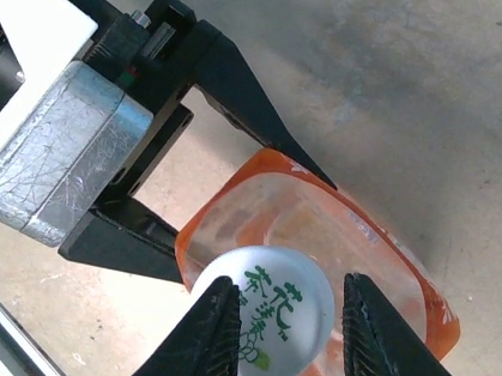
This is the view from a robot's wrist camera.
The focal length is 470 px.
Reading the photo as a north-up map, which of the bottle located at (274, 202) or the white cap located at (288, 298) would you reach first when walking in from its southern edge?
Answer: The white cap.
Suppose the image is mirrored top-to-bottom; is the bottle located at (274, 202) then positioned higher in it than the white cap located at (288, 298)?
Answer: No.
